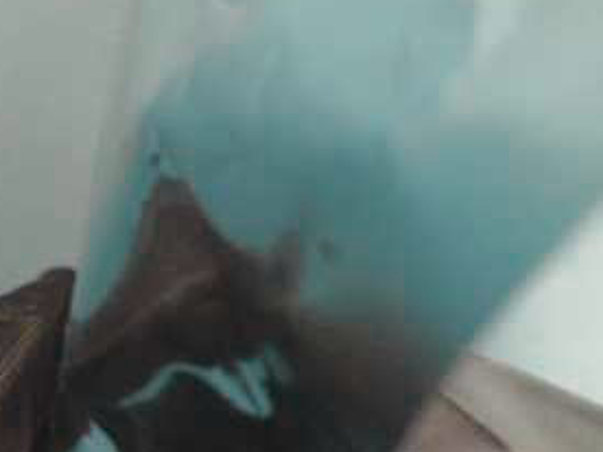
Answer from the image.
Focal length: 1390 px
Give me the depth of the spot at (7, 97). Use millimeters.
Maybe 180 mm.

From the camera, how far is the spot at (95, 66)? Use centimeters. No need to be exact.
Estimated at 19 cm.

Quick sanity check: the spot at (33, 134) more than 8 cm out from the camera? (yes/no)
Yes

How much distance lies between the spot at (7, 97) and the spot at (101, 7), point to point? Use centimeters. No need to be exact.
That's roughly 2 cm.

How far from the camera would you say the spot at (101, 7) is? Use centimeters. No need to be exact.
Roughly 19 cm from the viewpoint.

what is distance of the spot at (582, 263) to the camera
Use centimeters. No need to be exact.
Somewhere near 18 cm.

